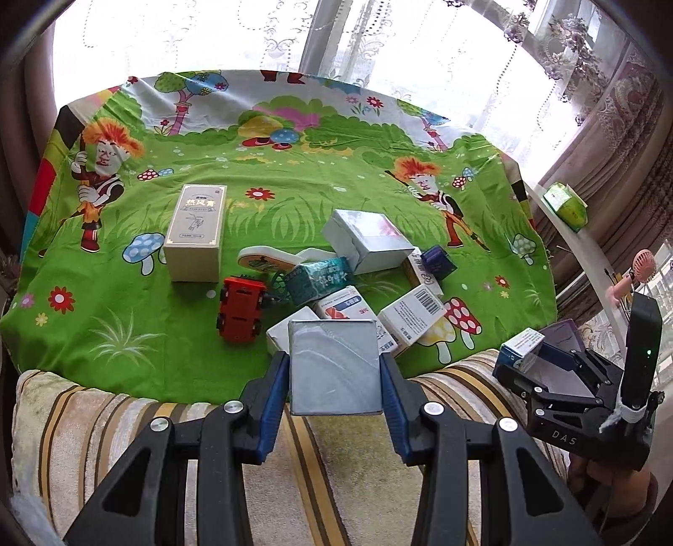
Query: What's the depth to the spot at [210, 472]? [cm]
Result: 4.9 centimeters
Query: What's the depth to the tall beige box at [195, 232]? [cm]
Result: 20.2 centimeters
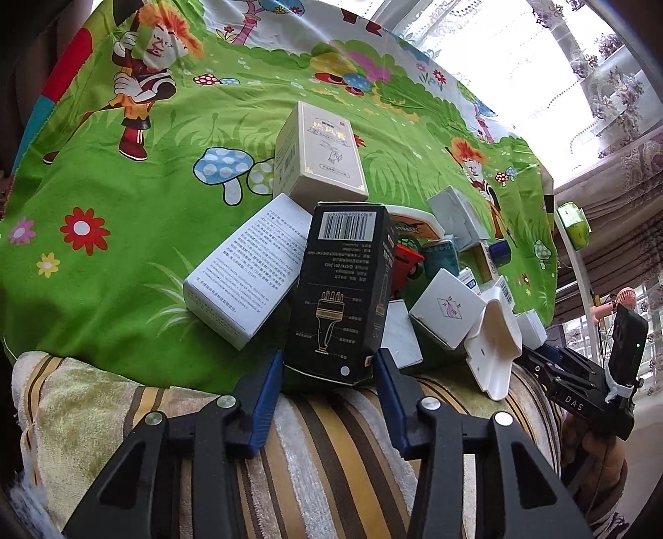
Query: What's the depth to the spot at [334, 284]? [cm]
Result: 11.5 centimeters
Query: What's the depth to the black box at [340, 290]? [cm]
Result: 11.4 centimeters
